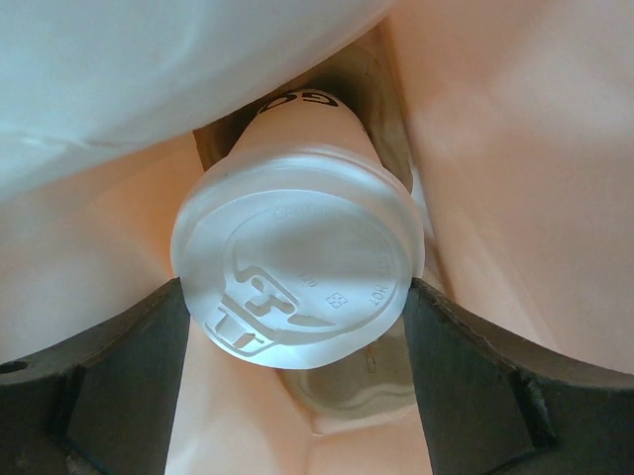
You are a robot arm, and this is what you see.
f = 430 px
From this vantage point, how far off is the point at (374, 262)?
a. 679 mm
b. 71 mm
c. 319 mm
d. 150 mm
d
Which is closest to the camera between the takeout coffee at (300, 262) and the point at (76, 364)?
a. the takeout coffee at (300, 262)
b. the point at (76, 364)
b
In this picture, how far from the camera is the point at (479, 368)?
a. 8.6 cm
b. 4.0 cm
a
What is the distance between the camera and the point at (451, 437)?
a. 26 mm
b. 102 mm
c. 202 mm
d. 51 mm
b
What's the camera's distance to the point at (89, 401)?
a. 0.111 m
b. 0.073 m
b
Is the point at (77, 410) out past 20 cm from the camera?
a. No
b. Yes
a
